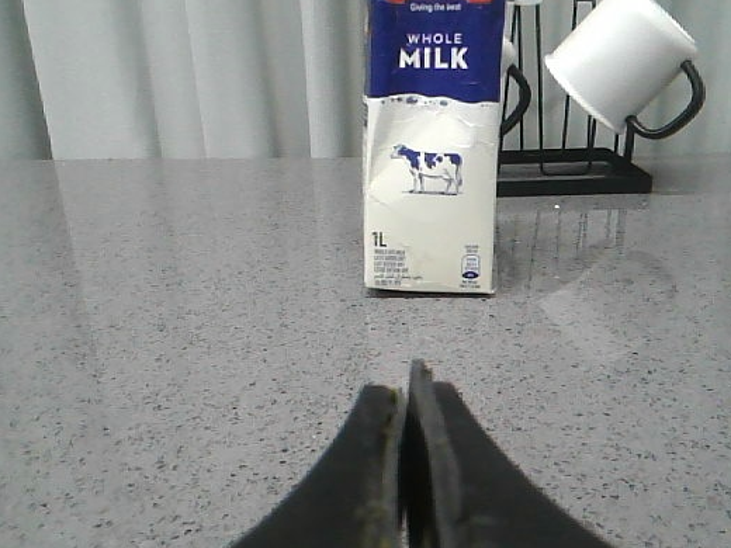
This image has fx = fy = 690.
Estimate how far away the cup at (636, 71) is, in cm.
54.3
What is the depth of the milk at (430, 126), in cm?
36.6
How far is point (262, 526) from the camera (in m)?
0.074
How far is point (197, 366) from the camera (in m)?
0.334
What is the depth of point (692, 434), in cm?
27.1
